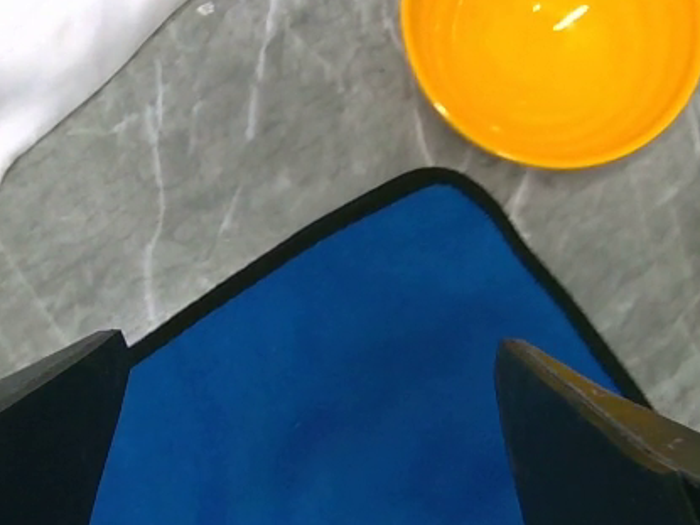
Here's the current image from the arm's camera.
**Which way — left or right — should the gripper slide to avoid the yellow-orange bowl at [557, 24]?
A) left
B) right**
A

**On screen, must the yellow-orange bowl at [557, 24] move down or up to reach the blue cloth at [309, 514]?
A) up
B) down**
B

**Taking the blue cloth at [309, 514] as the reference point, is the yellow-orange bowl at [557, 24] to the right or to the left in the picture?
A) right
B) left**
A

